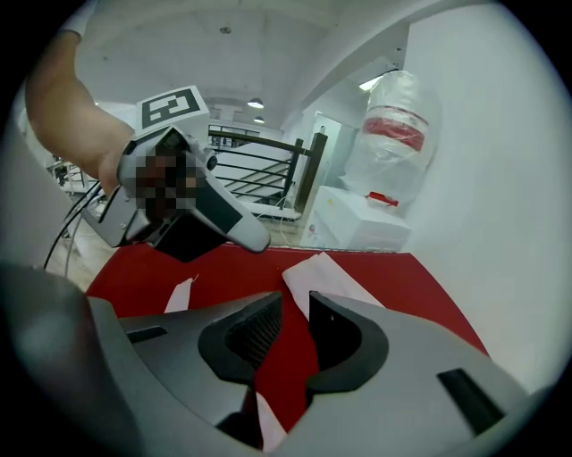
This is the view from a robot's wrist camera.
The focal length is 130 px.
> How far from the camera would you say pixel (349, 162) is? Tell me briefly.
Close to 40.0 centimeters.
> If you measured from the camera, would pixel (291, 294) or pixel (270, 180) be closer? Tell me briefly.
That would be pixel (291, 294).
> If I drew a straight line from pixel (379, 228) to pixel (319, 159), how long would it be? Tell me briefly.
roughly 158.6 centimeters
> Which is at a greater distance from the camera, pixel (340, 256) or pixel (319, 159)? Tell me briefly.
Probably pixel (319, 159).
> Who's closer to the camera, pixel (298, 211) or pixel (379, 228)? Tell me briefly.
Pixel (379, 228), by the look of it.
